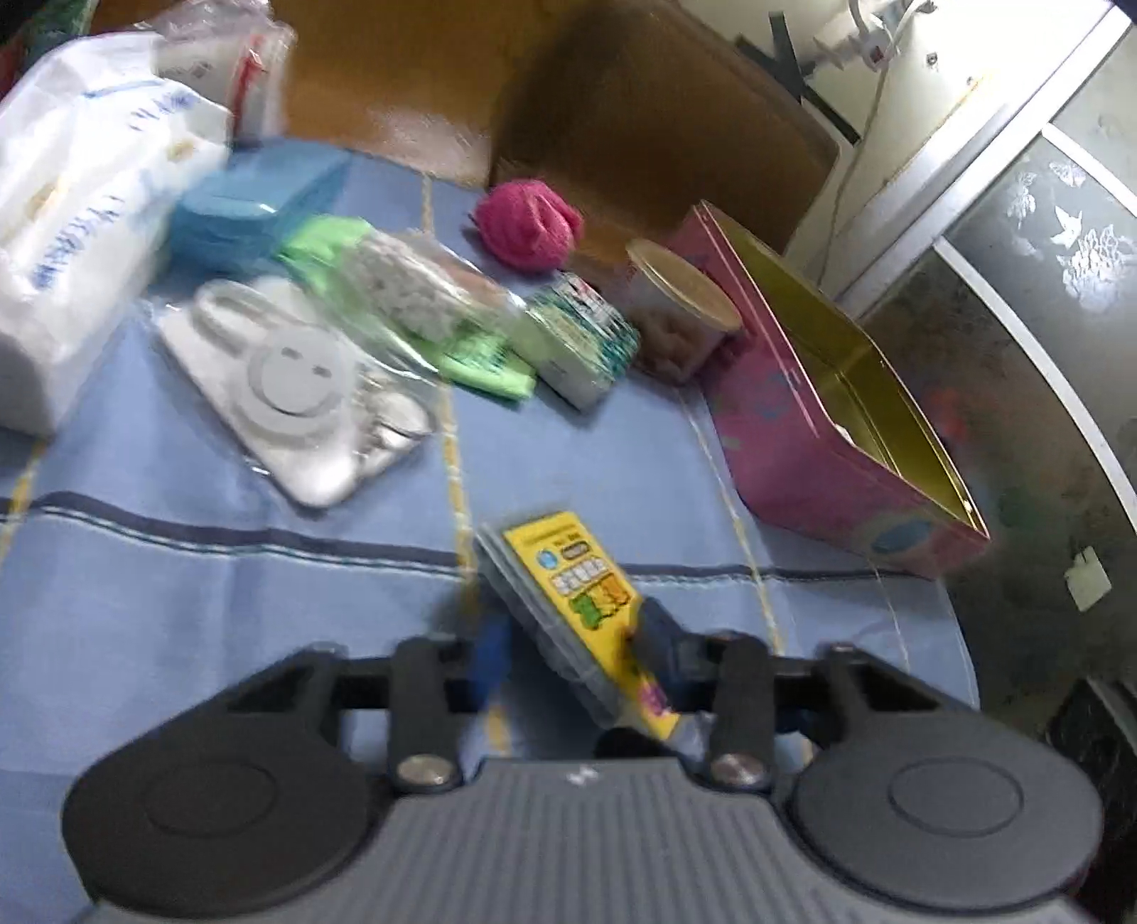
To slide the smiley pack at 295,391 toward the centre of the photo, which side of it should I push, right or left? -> Left
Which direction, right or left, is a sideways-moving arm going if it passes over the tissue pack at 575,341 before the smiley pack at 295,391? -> Left
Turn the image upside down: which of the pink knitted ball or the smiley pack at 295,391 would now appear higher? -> The smiley pack
